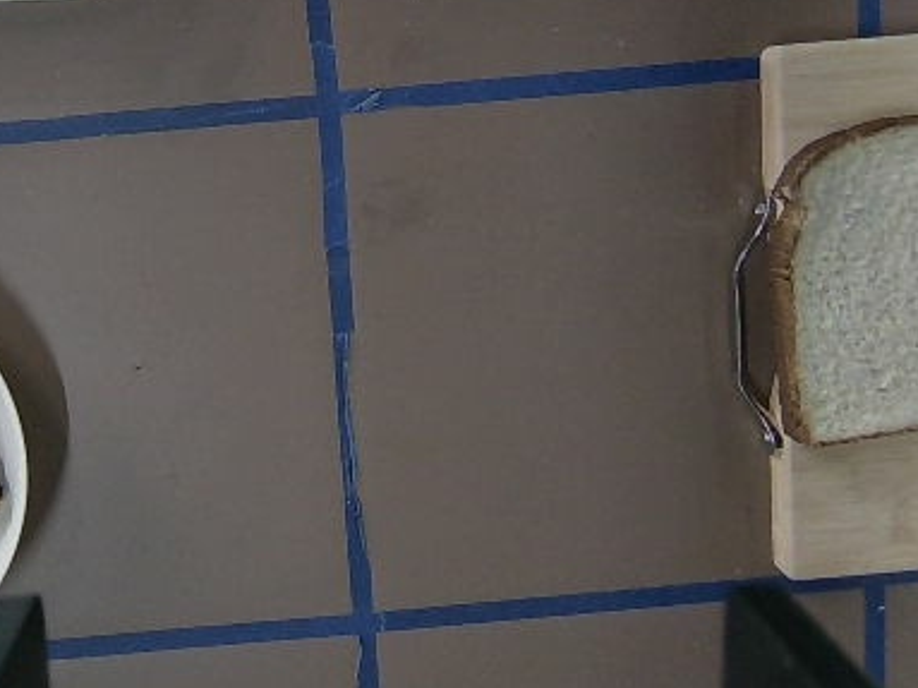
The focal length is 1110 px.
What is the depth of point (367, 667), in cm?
51.4
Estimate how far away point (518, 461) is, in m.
0.50
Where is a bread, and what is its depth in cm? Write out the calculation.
Pixel: (900, 236)
Endpoints: (880, 121), (914, 426)
Size in the image = sqrt((914 - 880)^2 + (426 - 121)^2) = 307 px
True size ≈ 13.3 cm
Depth = focal length * true size / size in the image = 1110 * 13.3 / 307 = 48.1 cm
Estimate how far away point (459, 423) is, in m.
0.50
